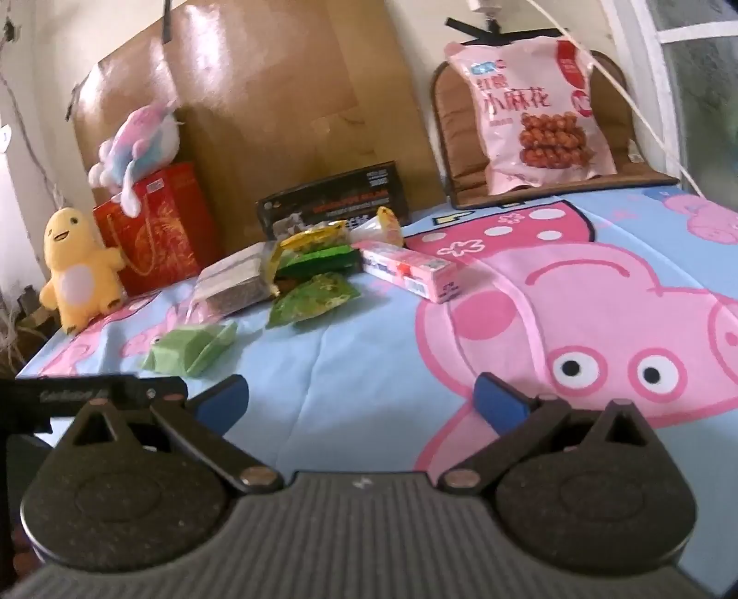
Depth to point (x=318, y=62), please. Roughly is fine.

45 centimetres.

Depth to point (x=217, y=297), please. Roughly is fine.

29 centimetres.

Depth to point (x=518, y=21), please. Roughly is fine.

38 centimetres.

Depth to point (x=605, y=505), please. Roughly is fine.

4 centimetres.

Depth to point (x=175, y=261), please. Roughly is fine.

52 centimetres.

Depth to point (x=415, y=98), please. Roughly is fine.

47 centimetres.

